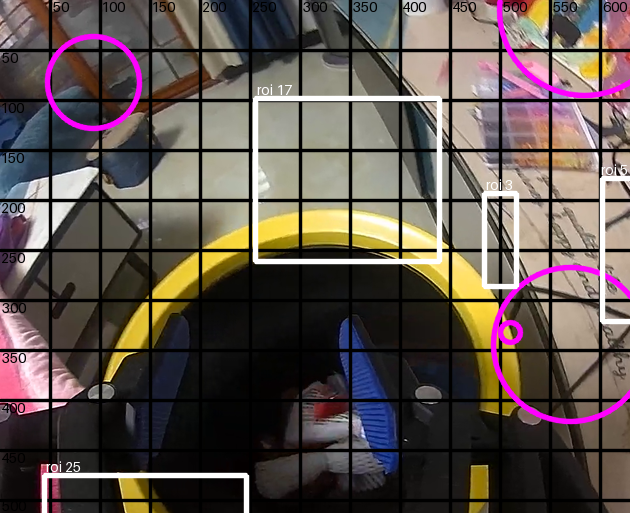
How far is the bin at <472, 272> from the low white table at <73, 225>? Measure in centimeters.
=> 86.5
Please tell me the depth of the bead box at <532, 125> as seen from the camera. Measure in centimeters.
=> 33.8
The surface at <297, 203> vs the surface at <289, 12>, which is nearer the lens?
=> surface at <297, 203>
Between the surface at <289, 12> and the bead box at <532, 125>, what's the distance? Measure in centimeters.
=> 177.7
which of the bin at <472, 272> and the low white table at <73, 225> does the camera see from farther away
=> low white table
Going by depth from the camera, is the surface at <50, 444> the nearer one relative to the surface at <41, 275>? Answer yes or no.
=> yes
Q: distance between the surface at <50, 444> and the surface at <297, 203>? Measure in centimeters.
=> 105.1
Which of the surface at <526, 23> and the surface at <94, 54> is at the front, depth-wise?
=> surface at <526, 23>
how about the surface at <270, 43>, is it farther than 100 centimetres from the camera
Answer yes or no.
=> yes
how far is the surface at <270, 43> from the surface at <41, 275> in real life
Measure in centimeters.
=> 158.8
